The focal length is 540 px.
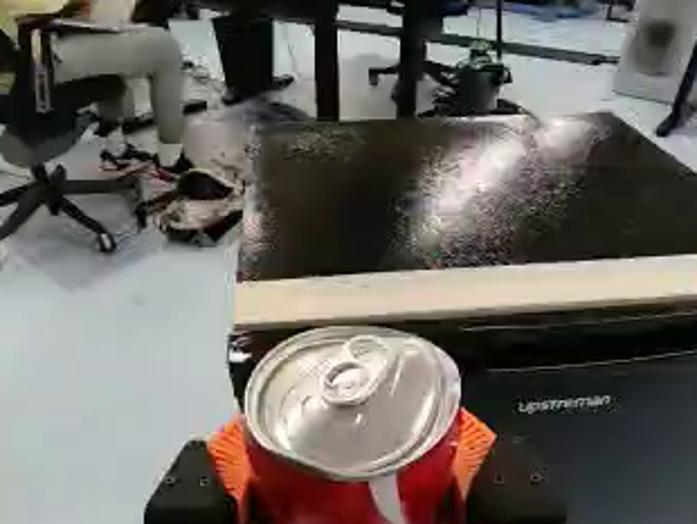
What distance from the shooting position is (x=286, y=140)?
62.9 cm

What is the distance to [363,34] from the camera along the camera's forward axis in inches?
190.91

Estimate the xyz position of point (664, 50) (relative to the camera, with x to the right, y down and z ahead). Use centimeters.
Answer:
(185.4, -122.6, 327.5)

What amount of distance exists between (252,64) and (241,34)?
17.8 cm

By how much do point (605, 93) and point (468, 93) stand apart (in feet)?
4.79

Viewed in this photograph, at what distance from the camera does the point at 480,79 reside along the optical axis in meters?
2.46

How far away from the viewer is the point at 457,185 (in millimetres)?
539

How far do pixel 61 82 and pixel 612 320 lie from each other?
174.7 centimetres

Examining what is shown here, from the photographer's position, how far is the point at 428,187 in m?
0.53

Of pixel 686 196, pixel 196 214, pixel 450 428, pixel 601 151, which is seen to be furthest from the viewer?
pixel 196 214

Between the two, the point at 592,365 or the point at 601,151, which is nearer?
the point at 592,365

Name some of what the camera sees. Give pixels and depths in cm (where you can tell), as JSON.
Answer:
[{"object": "pale strip", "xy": [513, 291], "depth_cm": 39.4}, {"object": "black mini fridge", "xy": [671, 441], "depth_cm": 41.7}, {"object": "red soda can", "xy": [349, 489]}]

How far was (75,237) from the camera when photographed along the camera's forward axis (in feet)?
6.75

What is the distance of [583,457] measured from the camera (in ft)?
1.36

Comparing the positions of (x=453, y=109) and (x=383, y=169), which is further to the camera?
(x=453, y=109)

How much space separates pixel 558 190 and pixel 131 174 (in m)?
2.24

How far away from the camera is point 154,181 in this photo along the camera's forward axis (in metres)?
2.30

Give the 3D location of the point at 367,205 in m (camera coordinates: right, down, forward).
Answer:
(0.018, -0.050, 0.502)
